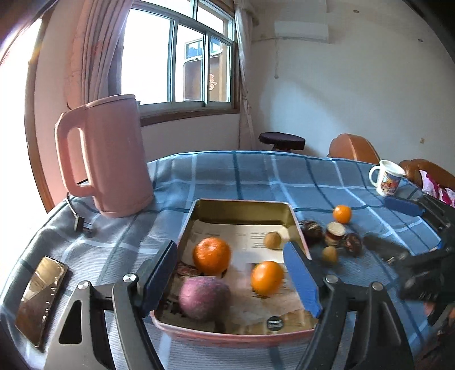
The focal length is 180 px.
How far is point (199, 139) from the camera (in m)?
1.672
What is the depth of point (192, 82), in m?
1.480
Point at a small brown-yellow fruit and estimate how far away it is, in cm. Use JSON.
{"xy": [272, 240], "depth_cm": 22.9}
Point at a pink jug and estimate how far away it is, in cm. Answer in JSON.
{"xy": [119, 185], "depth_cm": 27.8}
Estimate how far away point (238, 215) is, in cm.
28.4
